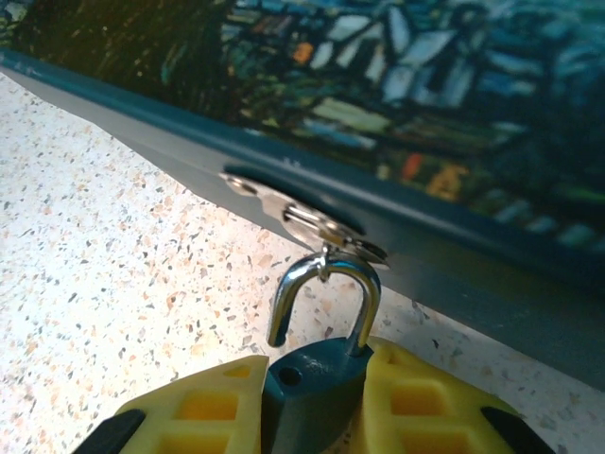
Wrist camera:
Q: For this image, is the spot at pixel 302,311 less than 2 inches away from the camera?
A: No
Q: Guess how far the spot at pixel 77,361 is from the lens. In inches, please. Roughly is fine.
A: Maybe 5 inches.
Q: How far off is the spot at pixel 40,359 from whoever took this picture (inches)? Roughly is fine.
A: Roughly 5 inches.
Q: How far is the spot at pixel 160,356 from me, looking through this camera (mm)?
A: 122 millimetres or so.
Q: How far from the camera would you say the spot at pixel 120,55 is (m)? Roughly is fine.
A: That's 0.06 metres.
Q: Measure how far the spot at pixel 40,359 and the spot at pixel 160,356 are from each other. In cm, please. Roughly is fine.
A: My estimate is 5 centimetres.
